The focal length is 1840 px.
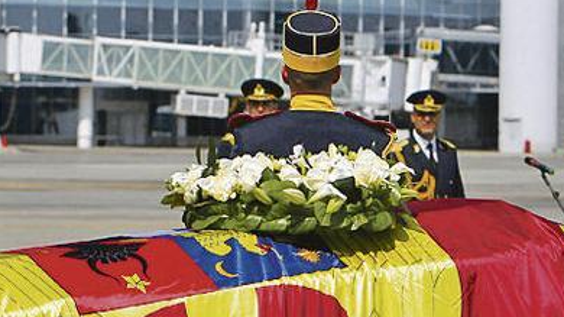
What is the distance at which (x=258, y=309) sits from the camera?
6138 mm

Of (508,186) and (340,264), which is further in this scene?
(508,186)

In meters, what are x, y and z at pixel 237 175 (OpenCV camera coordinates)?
(-0.16, 0.06, 6.60)

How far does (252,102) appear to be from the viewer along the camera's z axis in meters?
15.1

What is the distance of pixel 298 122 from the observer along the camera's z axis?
749 centimetres

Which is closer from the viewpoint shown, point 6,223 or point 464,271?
point 464,271

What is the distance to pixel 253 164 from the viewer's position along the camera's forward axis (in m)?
6.67

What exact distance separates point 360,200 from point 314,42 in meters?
1.17

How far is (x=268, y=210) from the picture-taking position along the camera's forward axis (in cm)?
653

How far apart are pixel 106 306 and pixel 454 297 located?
4.99ft

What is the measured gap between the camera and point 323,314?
20.7 feet

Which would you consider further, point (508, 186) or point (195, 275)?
point (508, 186)

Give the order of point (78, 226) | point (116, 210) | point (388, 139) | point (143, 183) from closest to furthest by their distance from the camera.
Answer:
point (388, 139) < point (78, 226) < point (116, 210) < point (143, 183)

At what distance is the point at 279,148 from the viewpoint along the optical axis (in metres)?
7.41

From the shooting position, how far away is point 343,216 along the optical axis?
6483 mm

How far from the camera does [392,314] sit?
21.4ft

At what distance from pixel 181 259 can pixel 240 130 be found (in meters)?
1.50

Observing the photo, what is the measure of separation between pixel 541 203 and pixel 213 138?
32.5 m

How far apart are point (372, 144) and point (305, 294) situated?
132 centimetres

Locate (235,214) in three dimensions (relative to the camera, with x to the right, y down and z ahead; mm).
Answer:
(-168, 201, 6562)

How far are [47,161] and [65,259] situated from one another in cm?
6235

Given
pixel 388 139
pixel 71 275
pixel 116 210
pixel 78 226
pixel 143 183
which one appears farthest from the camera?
pixel 143 183

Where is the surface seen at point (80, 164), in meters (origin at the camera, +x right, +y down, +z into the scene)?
(-7.16, 0.20, 65.18)
